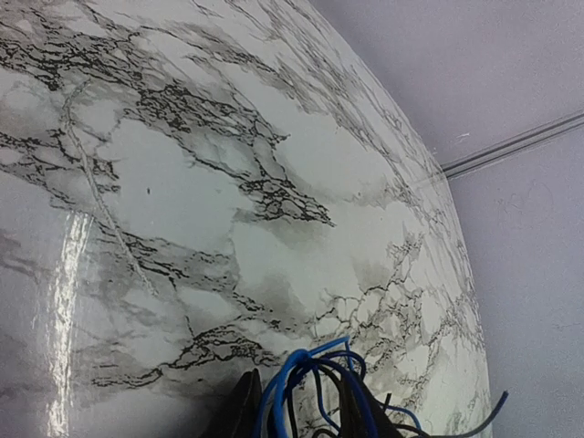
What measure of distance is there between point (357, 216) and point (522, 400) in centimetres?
63.4

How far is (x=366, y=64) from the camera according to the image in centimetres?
45.2

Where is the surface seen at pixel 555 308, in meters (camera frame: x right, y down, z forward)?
(0.552, 0.179, 0.484)

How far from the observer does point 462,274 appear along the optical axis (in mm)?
476

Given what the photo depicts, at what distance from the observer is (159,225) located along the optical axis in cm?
9.3

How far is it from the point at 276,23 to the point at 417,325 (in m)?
0.279

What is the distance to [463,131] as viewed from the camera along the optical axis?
23.92 inches

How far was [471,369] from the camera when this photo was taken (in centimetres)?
36.9

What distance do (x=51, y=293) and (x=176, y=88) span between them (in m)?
0.094

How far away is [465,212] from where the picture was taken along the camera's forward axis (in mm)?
692

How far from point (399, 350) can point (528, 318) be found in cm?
54.6

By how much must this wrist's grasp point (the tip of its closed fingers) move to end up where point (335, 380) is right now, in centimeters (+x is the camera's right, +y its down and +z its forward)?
(1.6, 1.9, 3.7)

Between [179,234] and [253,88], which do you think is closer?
[179,234]

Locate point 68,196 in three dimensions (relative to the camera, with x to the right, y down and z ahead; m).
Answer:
(-0.065, -0.008, 0.071)

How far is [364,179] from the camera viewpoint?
241 mm

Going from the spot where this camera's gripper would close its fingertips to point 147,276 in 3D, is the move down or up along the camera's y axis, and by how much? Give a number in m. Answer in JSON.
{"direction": "up", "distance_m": 0.038}

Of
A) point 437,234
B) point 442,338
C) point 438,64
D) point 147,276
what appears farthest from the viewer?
point 438,64

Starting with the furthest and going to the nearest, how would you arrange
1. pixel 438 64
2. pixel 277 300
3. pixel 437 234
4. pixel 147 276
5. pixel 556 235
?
pixel 556 235
pixel 438 64
pixel 437 234
pixel 277 300
pixel 147 276

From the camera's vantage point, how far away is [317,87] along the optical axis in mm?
230

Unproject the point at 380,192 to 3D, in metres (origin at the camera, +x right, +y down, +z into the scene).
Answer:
(0.071, -0.029, 0.259)

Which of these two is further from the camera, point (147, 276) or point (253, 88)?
point (253, 88)

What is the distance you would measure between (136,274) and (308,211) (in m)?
0.100

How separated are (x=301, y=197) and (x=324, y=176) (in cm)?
3.5

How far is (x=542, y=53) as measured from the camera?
388 mm

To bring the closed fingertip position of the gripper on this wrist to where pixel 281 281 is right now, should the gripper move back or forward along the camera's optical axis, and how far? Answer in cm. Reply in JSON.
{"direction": "forward", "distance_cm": 3.6}

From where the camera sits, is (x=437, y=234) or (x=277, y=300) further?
(x=437, y=234)

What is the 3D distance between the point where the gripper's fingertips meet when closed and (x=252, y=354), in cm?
2.2
